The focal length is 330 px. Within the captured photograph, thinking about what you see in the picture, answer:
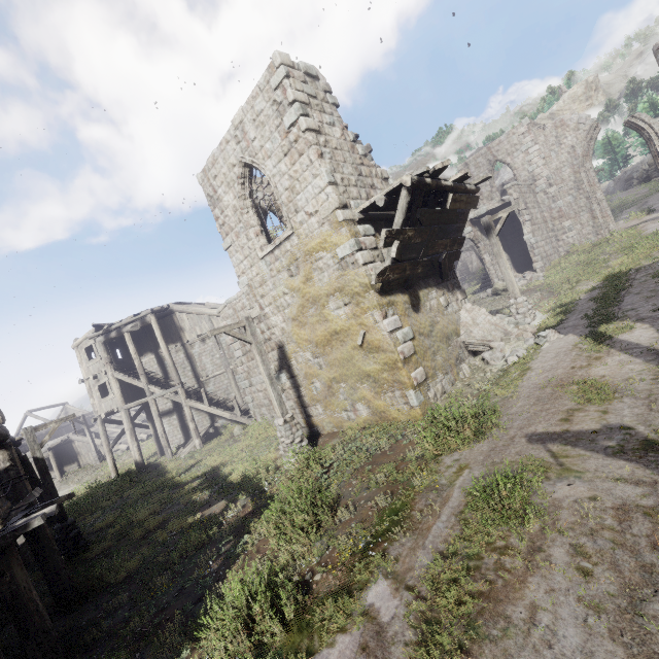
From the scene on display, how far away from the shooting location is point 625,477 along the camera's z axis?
445 centimetres

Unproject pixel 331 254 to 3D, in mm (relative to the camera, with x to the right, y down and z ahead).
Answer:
(47, -2260, 9977)

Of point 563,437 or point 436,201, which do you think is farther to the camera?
point 436,201

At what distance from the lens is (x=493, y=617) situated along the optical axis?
3480 millimetres

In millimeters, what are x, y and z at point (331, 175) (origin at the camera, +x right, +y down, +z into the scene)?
(45, -4438, 9500)

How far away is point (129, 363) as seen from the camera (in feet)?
80.7

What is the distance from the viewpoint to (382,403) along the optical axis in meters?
10.1

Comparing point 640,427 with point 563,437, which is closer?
point 640,427

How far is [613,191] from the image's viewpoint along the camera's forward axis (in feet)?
221

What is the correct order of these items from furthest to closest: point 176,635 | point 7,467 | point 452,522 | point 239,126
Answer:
1. point 239,126
2. point 7,467
3. point 176,635
4. point 452,522

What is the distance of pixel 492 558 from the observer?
13.6 feet

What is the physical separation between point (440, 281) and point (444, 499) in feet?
28.1

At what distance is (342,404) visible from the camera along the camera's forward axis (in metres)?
11.3

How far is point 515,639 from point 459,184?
10.9 meters

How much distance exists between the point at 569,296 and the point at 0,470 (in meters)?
20.3

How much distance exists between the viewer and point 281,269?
11625mm

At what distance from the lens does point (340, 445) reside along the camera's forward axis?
10.2 metres

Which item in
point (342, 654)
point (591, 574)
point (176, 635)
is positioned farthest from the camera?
point (176, 635)

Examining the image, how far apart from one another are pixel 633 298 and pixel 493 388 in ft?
21.2

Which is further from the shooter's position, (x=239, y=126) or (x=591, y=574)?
(x=239, y=126)

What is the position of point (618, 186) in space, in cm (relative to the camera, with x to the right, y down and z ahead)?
(5648, -2789, 6444)

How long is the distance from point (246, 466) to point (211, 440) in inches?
417

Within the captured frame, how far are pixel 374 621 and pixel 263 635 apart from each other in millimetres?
1891
